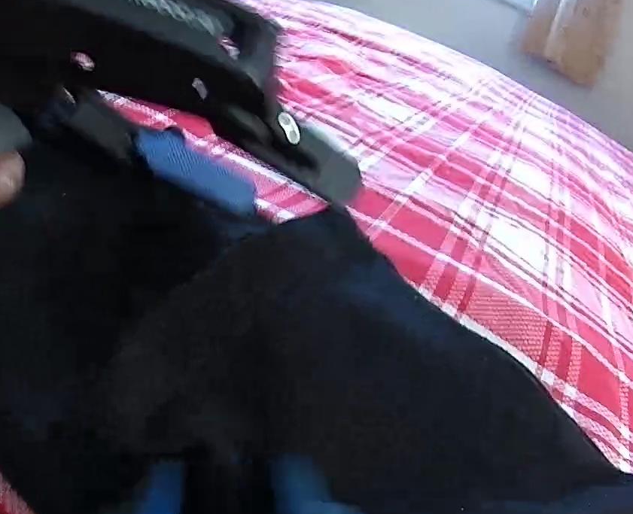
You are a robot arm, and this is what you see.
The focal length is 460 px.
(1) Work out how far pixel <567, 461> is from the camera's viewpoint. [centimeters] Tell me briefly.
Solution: I'd estimate 14.0 cm.
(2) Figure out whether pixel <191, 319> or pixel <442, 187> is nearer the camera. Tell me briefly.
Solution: Pixel <191, 319> is nearer.
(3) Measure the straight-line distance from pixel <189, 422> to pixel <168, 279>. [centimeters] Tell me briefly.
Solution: Close to 6.1 cm.
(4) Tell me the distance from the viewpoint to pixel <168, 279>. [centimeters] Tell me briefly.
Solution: That's 16.7 cm.
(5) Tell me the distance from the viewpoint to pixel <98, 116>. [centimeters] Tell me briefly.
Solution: Pixel <98, 116> sits about 16.7 cm away.
